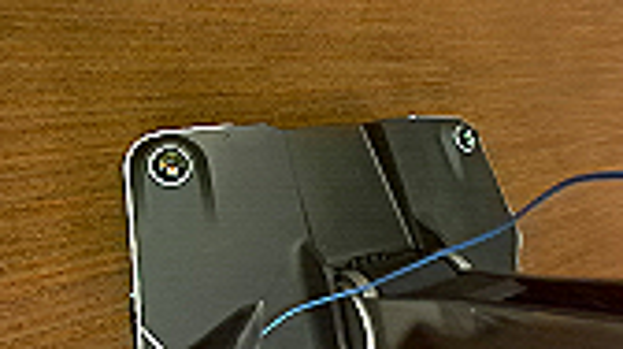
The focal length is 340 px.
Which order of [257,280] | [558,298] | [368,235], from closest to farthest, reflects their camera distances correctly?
[558,298] → [257,280] → [368,235]

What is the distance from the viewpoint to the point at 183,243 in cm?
42.7

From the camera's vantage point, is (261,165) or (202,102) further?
(202,102)

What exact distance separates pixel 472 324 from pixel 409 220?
0.294 metres

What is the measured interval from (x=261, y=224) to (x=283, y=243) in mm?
40

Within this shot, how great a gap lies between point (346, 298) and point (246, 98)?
1.374 feet

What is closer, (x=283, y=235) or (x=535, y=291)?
(x=535, y=291)

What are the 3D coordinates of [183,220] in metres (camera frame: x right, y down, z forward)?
(-0.165, 0.060, 0.435)

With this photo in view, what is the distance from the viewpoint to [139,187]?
1.408 feet

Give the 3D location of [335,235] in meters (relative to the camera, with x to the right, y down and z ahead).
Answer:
(0.038, 0.095, 0.524)

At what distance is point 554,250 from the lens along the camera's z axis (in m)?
0.947

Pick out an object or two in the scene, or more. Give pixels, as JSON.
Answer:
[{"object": "thin blue cable", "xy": [465, 243]}]

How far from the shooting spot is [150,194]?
431 millimetres

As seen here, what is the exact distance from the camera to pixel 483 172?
66.0 cm

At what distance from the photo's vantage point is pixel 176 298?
0.405m

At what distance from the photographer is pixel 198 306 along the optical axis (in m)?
0.409

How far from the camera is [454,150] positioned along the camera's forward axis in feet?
2.124

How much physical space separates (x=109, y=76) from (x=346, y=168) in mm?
449
